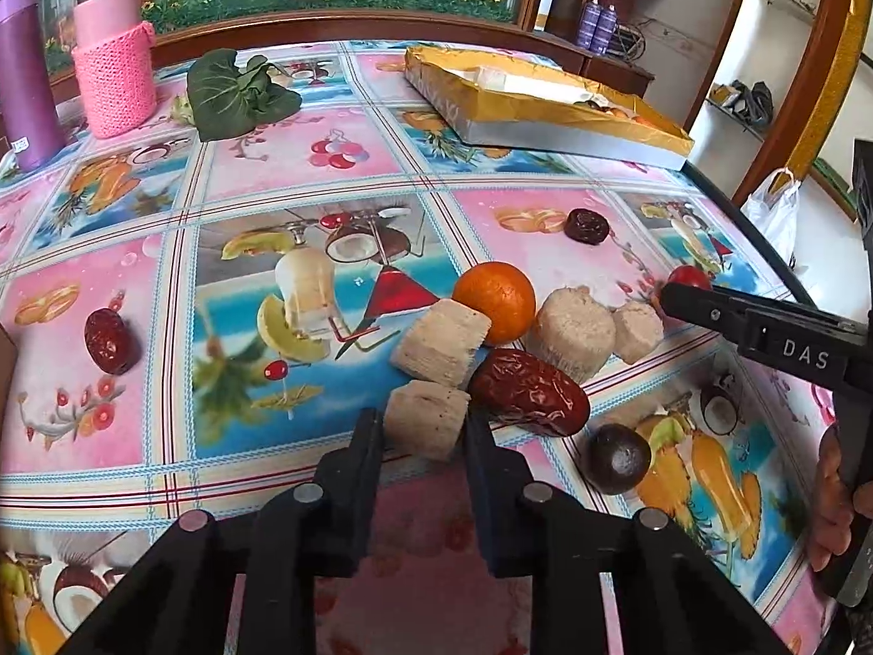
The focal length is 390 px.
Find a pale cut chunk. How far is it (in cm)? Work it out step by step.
Pixel: (426, 418)
Edges: (386, 408), (461, 429)
Apparent span = √((461 − 386)² + (429 − 408)²) = 78 px
Real span ≈ 2.3 cm
Depth = focal length × real span ÷ apparent span = 390 × 2.3 ÷ 78 = 11.5 cm
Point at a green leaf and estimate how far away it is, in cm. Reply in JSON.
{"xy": [237, 94], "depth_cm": 24.0}
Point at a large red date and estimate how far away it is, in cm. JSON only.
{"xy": [529, 393], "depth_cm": 12.1}
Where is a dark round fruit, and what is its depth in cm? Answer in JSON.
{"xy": [619, 458], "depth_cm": 11.4}
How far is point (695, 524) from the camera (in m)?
0.11
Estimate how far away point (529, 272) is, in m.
0.19
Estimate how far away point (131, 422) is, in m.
0.11
